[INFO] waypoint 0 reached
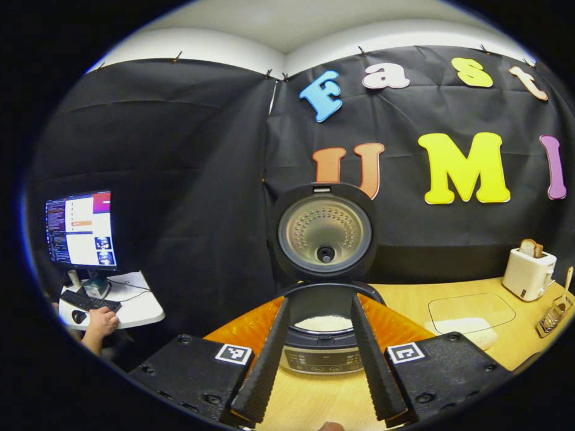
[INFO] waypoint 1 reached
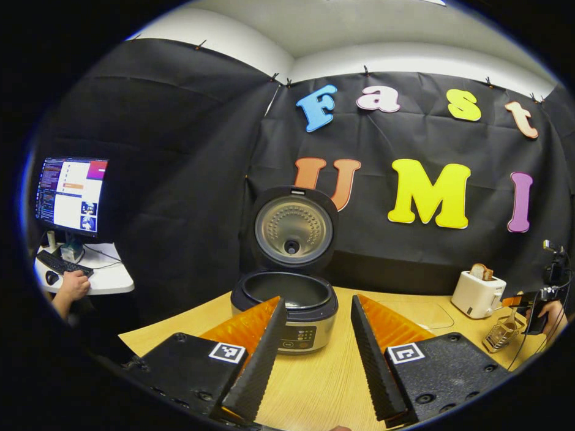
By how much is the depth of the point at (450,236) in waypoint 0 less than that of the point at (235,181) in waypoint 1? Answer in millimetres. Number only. 527
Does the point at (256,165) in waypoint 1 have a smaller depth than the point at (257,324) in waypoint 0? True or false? false
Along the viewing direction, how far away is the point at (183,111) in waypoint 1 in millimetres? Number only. 732
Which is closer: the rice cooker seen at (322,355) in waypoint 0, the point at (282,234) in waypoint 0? rice cooker seen at (322,355) in waypoint 0
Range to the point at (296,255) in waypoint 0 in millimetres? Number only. 428
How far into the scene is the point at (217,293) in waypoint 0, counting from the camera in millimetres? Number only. 860
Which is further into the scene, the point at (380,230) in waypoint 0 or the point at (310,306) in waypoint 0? point at (380,230) in waypoint 0
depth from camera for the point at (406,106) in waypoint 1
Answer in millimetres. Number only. 646
